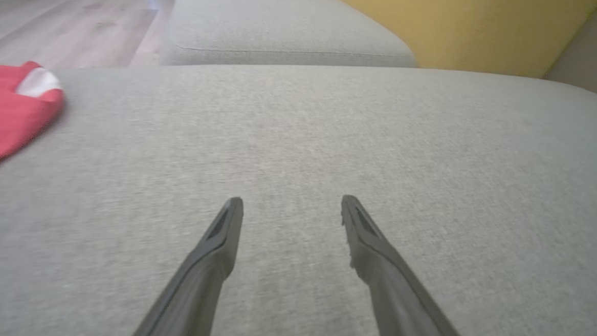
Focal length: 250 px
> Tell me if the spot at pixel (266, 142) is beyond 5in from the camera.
yes
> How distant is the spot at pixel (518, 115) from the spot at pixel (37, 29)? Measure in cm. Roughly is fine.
215cm
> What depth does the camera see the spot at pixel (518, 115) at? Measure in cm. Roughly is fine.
27cm
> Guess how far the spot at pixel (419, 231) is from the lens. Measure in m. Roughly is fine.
0.14m
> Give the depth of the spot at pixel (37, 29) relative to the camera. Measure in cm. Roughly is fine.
133cm
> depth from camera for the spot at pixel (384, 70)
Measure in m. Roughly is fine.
0.35m
